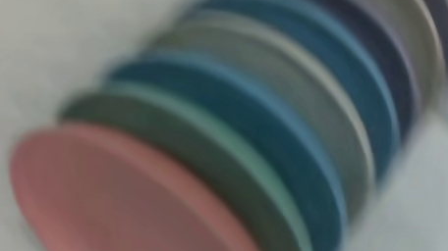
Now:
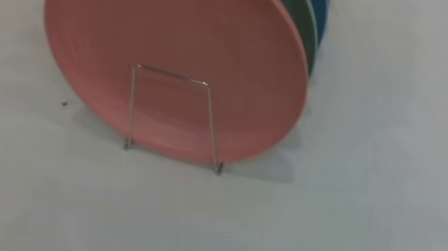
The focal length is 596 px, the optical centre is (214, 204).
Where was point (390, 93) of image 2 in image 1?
out of view
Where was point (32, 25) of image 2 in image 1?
[24, 83]
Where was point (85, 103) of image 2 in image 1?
[34, 225]
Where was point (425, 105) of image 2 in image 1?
out of view
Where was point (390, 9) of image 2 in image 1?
[417, 207]
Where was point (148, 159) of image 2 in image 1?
out of view
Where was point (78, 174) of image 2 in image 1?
out of view
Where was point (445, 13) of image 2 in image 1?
out of view
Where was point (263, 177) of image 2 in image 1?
out of view
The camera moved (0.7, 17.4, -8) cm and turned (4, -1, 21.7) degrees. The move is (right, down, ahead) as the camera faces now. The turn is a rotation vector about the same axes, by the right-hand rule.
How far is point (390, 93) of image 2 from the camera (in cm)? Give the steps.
In image 1: out of view, so can't triangulate
Depth by eye ~ 56.9 cm
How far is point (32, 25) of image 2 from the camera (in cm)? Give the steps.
In image 1: (24, 83)
Lens distortion: small
Without the rotation = (24, 83) rotated by (-4, 1, -21.7) degrees = (13, 201)
Shift in y = 201 - 25 = 176 px
Pixels from centre = 201 - 204 = -3 px
Depth = (focal length * move down - pixels from centre * move ahead) / shift = (596 * 17.4 - (-3) * (-8)) / 176 = (10370.4 - 24) / 176 = 10346.4 / 176 = 58.8 cm
